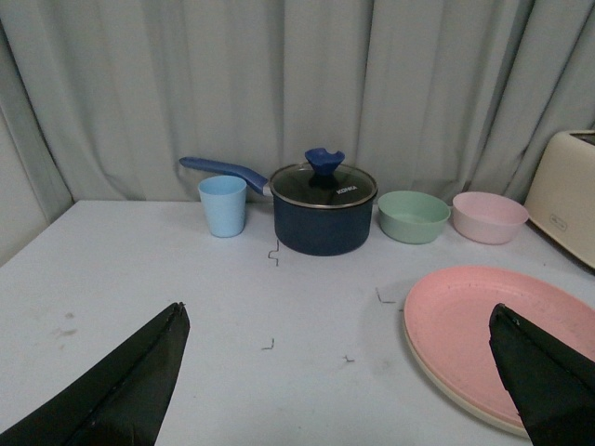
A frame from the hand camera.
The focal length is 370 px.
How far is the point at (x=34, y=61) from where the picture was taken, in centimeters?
Roughly 54.9 centimeters from the viewpoint.

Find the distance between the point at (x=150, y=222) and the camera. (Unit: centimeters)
Looks like 64.9 centimeters.

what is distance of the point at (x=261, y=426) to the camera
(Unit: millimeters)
339 millimeters or so.

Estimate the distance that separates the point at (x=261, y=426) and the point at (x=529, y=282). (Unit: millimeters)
approx 371 millimeters

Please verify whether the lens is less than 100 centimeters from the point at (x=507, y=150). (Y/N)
Y

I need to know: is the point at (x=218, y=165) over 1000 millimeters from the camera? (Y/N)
N

